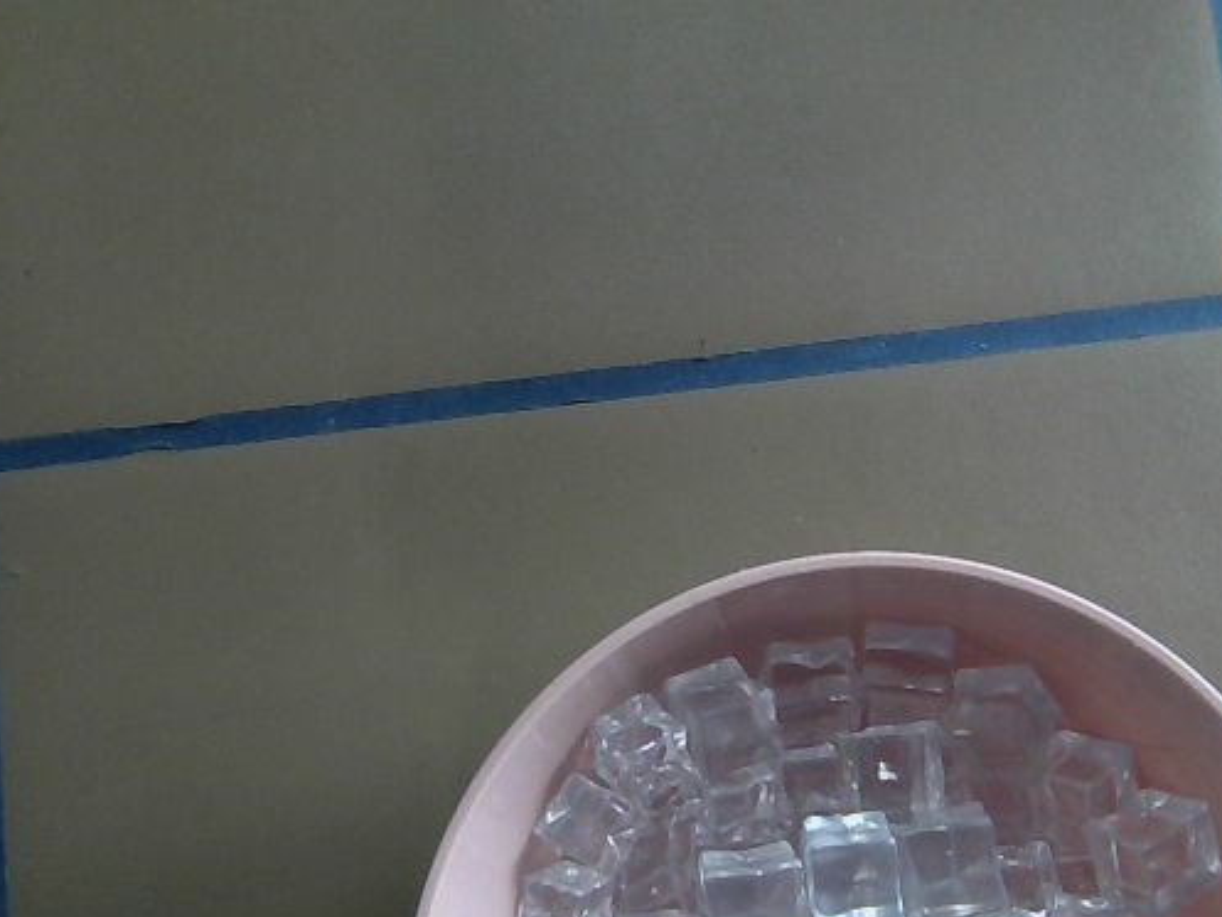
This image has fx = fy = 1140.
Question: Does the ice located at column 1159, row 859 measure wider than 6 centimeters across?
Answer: no

